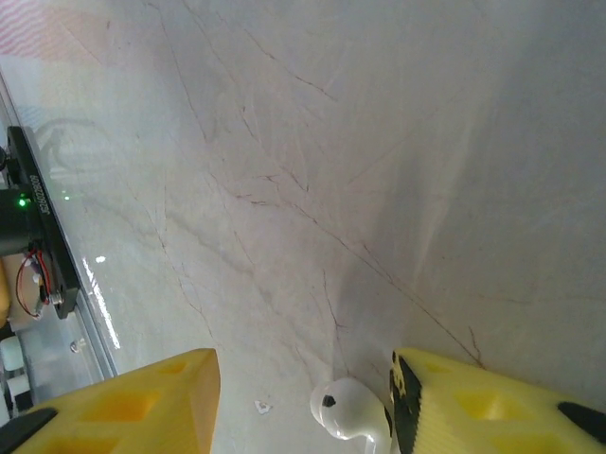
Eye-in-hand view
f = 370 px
the pale marbled table at [313, 142] observed depth	10 centimetres
pixel [431, 85] observed depth	8 centimetres
pixel [138, 249] observed depth	21 centimetres
pixel [151, 237] observed depth	19 centimetres
